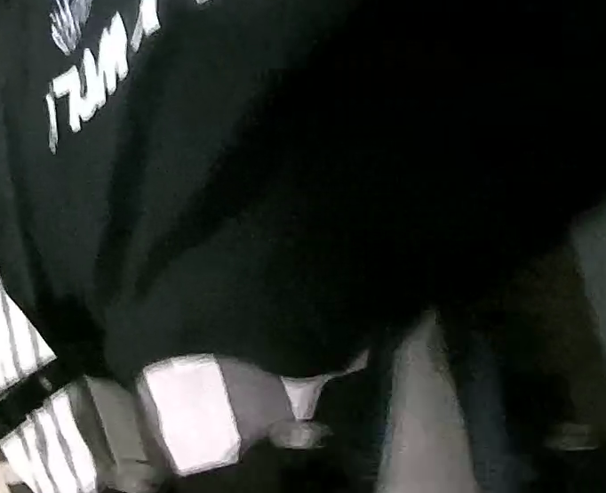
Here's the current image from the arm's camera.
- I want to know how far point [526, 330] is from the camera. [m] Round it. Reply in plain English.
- Somewhere near 0.11 metres.
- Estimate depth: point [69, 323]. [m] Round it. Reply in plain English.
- Approximately 0.32 metres.
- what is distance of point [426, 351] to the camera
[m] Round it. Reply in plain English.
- Looks like 0.13 metres.
